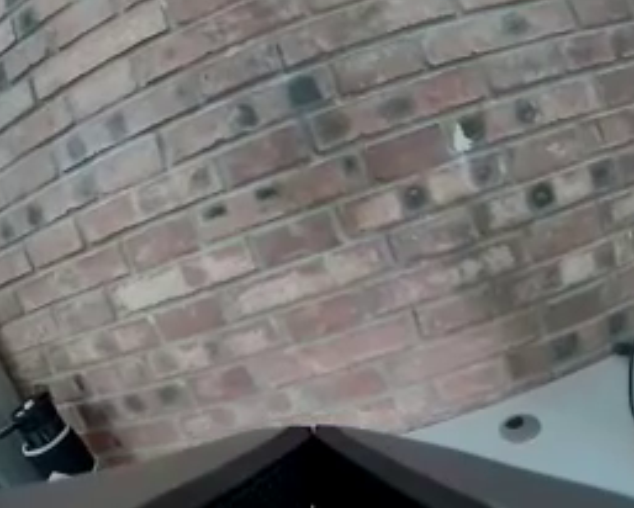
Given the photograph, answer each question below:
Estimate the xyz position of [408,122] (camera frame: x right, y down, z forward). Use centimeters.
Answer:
(11.8, -16.9, 45.8)

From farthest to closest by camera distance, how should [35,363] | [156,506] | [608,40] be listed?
[35,363], [608,40], [156,506]

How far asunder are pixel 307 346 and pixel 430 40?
0.45 meters

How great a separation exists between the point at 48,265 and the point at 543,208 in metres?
0.75

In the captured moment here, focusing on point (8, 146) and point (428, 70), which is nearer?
point (428, 70)

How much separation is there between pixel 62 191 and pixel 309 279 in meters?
0.40

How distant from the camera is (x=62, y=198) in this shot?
49.6 cm

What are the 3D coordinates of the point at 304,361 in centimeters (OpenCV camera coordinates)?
(-1.8, 15.7, 53.5)

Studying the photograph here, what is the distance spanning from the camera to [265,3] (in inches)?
16.93

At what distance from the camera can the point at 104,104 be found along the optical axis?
1.525ft

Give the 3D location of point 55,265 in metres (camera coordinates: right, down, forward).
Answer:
(-0.414, 0.019, 0.521)

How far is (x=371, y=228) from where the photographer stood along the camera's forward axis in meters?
0.49

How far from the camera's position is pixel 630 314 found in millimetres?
501

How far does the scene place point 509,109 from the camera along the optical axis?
0.45 m

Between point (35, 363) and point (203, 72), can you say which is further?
point (35, 363)

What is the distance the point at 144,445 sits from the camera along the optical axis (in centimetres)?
58.7

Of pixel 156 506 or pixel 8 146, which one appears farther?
pixel 8 146

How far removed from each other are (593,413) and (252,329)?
49.9 cm

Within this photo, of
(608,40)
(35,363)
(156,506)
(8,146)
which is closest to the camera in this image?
(156,506)

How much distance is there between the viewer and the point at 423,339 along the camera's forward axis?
52.1cm

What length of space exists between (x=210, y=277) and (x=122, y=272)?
5.54 inches

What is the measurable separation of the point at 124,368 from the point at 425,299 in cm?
48.0

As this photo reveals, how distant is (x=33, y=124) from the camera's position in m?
0.47
